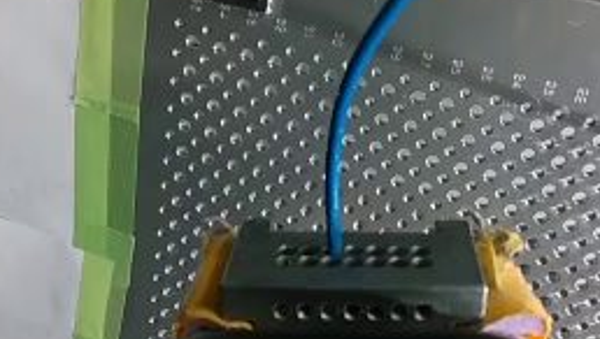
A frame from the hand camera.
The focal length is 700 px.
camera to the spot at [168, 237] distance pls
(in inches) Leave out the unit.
22.9

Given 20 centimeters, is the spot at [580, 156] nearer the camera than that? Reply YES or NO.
NO

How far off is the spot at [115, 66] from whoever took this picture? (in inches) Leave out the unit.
21.8

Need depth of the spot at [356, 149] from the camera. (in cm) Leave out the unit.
50.8

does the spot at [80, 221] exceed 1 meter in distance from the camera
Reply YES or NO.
NO

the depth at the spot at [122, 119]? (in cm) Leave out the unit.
56.5

